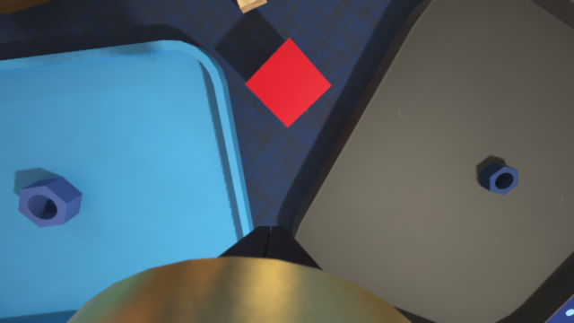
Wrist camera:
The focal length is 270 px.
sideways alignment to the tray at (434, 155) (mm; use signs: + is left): -143
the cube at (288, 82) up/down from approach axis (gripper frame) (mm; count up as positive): 57
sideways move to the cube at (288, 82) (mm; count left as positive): -6
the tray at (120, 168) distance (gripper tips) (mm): 198
